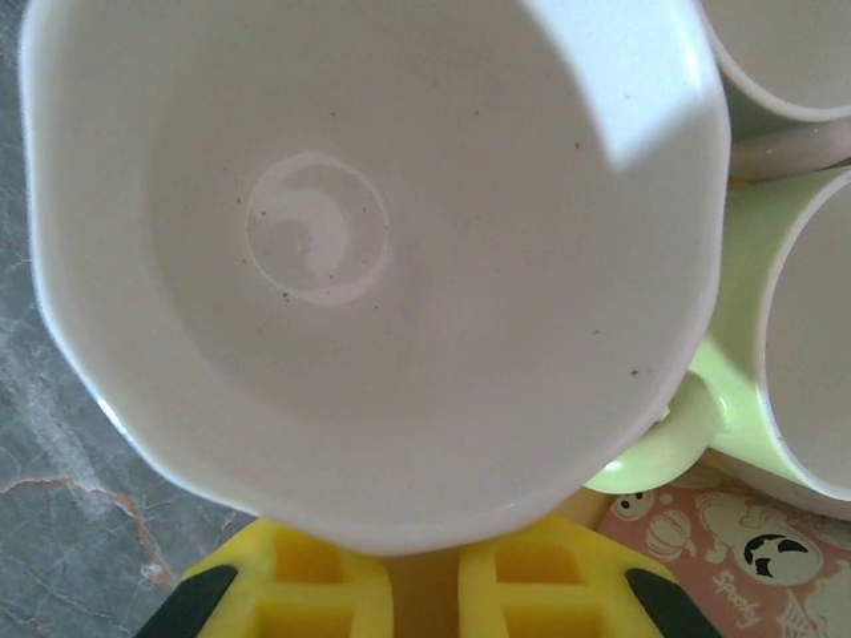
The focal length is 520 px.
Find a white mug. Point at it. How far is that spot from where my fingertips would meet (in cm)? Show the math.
Where the fingertips would meet: at (433, 510), depth ≈ 9.3 cm
White mug: at (358, 239), depth ≈ 12.2 cm
Forward = object depth - fingertip depth = 12.2 - 9.3 = 2.9 cm
Right of the fingertips ≈ -1.7 cm
Down from the fingertips ≈ -5.3 cm
Distance = √(forward² + right² + down²) = √(2.9² + (-1.7)² + (-5.3)²) = 6.3 cm
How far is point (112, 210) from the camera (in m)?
0.06
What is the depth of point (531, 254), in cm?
10.0
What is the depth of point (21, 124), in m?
0.15
